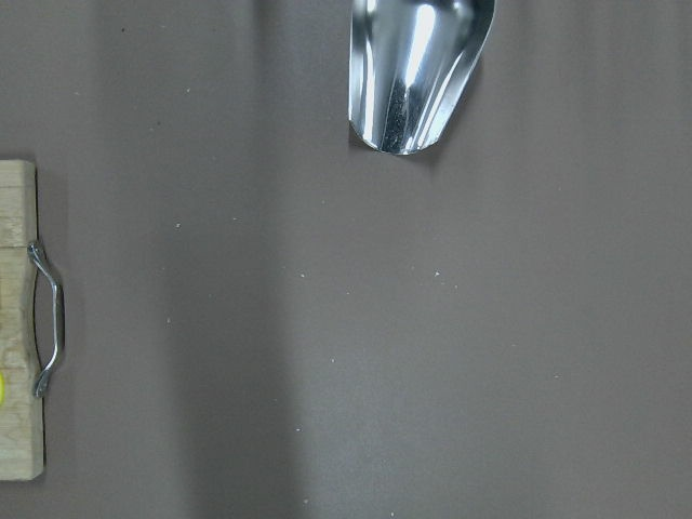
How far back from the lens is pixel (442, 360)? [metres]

approx. 0.385 m

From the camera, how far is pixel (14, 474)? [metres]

approx. 0.370 m

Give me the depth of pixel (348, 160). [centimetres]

approx. 38.1 cm

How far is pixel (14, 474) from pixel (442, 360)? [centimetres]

approx. 33.2 cm

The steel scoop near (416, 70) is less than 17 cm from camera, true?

no

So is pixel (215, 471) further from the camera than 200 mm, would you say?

yes

